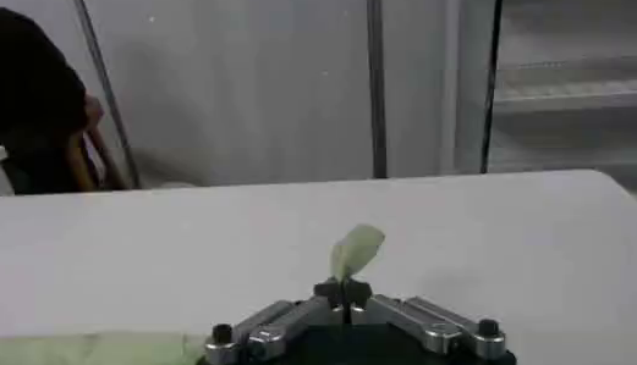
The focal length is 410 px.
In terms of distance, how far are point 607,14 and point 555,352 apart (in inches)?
57.78

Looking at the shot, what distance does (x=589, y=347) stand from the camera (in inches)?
11.85

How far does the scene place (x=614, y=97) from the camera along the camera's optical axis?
1055mm

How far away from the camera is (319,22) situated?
66.97 inches

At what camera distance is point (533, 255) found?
1.342 feet

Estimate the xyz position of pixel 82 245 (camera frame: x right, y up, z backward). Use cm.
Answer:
(-30.4, -8.2, -52.6)

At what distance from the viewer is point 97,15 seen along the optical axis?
1.81m

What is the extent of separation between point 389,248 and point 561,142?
1.33 metres

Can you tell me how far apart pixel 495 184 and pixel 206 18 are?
1559 millimetres

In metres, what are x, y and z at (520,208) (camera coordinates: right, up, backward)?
(0.252, -0.032, -0.495)

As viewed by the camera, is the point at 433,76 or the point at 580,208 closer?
the point at 580,208

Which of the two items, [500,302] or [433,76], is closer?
[500,302]

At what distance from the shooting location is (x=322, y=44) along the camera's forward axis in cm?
173.1

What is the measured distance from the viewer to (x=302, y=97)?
5.996 feet

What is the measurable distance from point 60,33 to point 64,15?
0.08 m

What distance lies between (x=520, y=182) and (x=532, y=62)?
42.49 inches

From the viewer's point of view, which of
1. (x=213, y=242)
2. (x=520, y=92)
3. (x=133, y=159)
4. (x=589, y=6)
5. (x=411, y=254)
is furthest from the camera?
(x=133, y=159)

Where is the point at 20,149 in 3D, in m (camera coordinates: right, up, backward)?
(-0.928, 0.101, -1.286)

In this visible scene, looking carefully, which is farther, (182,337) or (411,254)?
(411,254)

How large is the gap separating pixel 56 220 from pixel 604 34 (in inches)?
65.00

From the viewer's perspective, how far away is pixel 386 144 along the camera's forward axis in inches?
73.40

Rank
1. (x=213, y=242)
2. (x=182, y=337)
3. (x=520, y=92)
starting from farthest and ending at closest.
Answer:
(x=520, y=92) → (x=213, y=242) → (x=182, y=337)

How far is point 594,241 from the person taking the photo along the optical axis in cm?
41.9
